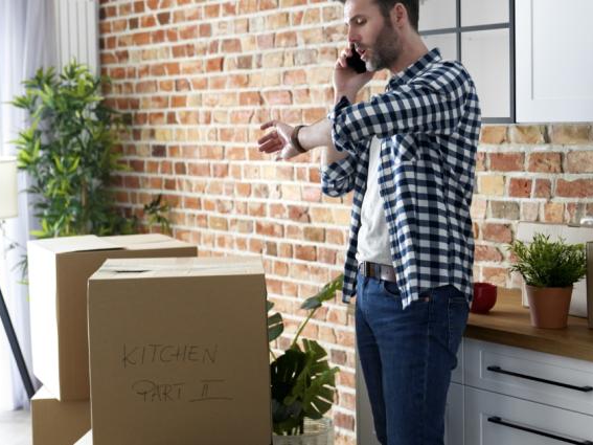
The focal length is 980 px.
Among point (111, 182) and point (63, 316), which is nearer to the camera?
point (63, 316)

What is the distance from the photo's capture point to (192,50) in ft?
14.8

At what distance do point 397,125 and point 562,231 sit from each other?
2.46ft

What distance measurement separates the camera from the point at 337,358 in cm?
387

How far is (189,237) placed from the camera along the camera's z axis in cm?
465

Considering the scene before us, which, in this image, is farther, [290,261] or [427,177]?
[290,261]

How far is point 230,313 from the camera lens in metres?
2.04

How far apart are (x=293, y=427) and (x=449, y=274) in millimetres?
1008

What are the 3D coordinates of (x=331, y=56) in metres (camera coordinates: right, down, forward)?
(0.13, -0.64, 3.76)

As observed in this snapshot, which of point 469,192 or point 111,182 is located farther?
point 111,182

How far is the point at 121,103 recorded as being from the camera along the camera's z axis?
16.6 ft

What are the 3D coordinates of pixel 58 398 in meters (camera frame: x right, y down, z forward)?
(-0.70, 0.52, 2.92)

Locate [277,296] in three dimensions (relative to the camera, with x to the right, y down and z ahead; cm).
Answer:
(-8, 32, 417)

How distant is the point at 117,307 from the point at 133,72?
3095 mm

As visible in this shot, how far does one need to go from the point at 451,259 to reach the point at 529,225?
1.80ft

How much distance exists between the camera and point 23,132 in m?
4.85

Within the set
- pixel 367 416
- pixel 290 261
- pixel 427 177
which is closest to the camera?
pixel 427 177

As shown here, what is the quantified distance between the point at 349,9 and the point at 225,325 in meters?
0.87

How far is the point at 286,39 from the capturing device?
398 cm

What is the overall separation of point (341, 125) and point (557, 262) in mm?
720

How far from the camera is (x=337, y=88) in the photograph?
2637mm

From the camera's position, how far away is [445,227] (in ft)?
7.54

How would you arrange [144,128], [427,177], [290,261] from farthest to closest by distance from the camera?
[144,128] > [290,261] > [427,177]
